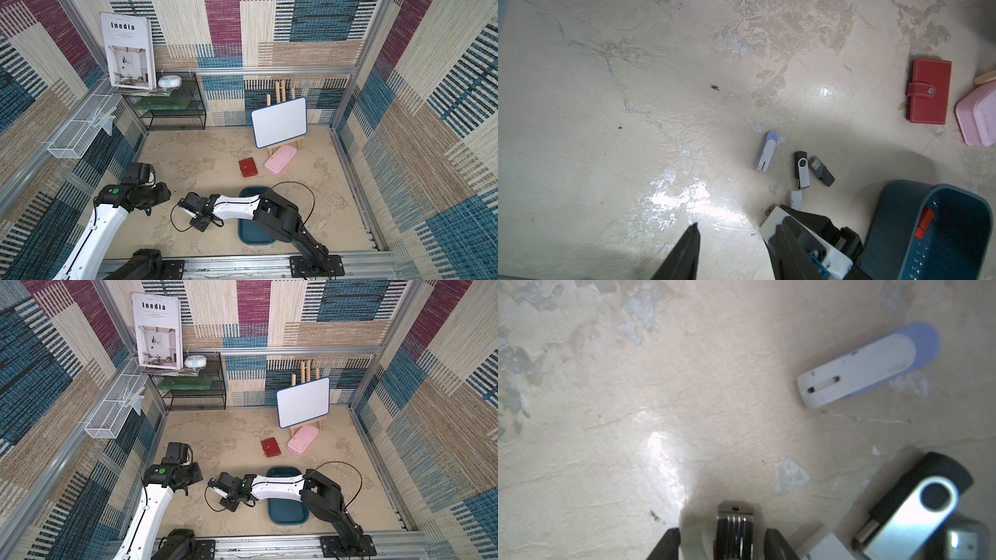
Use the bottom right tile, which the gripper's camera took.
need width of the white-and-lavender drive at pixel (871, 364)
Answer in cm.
1.8 cm.
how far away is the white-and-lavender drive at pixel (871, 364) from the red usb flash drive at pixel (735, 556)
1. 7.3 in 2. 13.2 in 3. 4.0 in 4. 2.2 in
3
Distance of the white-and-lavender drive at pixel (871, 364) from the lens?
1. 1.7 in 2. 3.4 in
2
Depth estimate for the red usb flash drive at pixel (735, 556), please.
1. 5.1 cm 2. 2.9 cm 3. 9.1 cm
3
